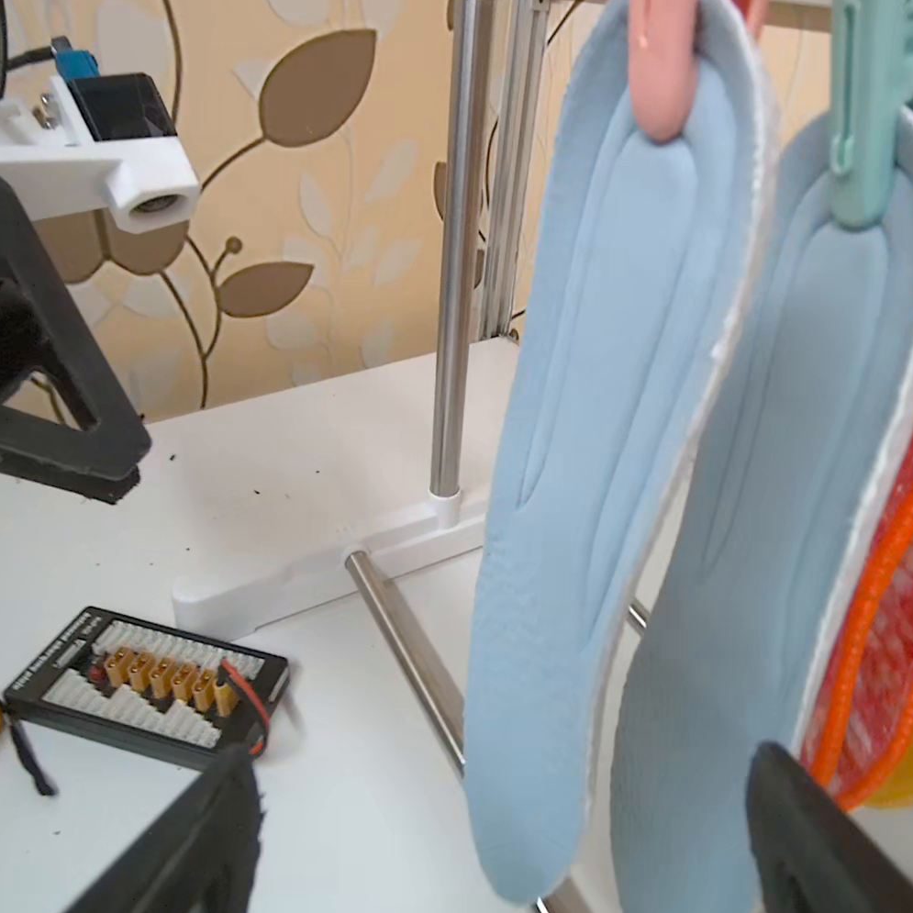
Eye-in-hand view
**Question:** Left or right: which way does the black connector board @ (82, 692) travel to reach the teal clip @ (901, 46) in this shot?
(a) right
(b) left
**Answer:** a

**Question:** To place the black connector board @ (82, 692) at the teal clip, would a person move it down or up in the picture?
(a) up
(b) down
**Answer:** a

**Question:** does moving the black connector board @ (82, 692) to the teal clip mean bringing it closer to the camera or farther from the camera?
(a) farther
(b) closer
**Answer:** b

